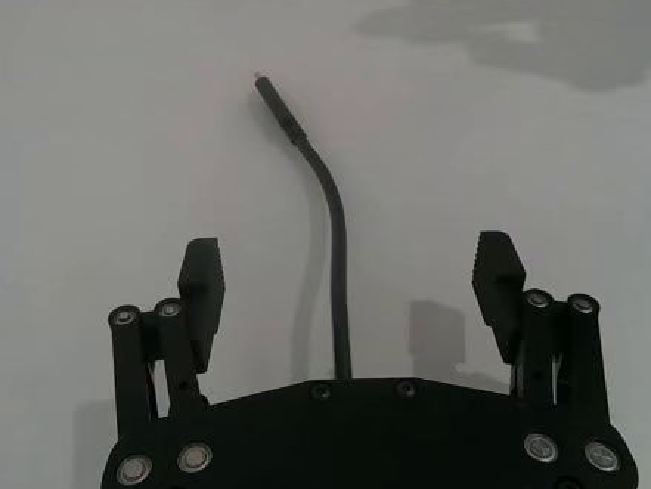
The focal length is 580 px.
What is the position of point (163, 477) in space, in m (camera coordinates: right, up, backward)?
(-0.028, -0.040, -0.100)

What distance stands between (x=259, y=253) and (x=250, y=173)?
0.040 m

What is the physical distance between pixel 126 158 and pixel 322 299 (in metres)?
0.115

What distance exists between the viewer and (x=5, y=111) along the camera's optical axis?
28.3 cm

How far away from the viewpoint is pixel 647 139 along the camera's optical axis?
0.737ft

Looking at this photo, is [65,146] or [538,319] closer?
[538,319]

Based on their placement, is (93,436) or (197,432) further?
(93,436)

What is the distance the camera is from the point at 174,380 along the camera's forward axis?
0.434ft

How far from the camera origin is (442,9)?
28.3cm

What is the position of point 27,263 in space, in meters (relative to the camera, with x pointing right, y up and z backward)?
(-0.121, -0.008, -0.236)

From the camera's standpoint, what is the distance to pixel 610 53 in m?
0.252

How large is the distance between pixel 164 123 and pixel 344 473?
0.206 metres

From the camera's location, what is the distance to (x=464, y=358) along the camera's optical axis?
0.626 ft

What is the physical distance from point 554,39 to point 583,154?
6.9 centimetres

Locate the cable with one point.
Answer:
[335, 222]

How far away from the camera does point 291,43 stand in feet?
0.929

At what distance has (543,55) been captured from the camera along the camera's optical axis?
0.257 metres
